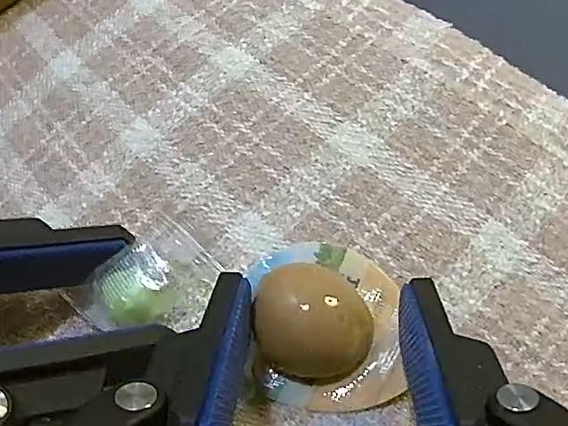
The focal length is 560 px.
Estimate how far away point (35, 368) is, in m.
0.10
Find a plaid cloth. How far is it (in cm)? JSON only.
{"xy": [207, 77], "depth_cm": 17.3}
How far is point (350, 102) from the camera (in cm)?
16.4
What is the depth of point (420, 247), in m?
0.14
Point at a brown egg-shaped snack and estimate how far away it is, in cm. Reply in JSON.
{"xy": [312, 321], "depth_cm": 11.8}
